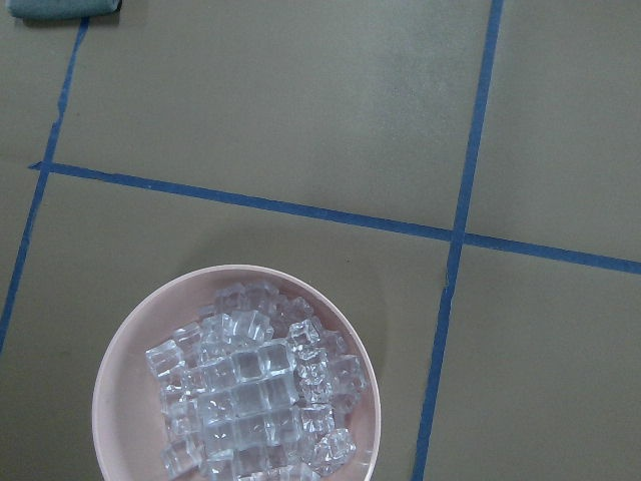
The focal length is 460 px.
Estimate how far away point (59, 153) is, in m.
0.46
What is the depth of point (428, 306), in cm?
40.0
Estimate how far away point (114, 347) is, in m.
0.33
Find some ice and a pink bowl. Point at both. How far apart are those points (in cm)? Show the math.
Ice: at (163, 358), depth ~ 37.0 cm
Pink bowl: at (127, 421), depth ~ 35.3 cm
Offset in the image plane ~ 4.9 cm
Depth offset = 37.0 - 35.3 = 1.7 cm
Straight-line distance = sqrt(offset in the image plane**2 + depth offset**2) = sqrt(4.9**2 + 1.7**2) = 5.2 cm
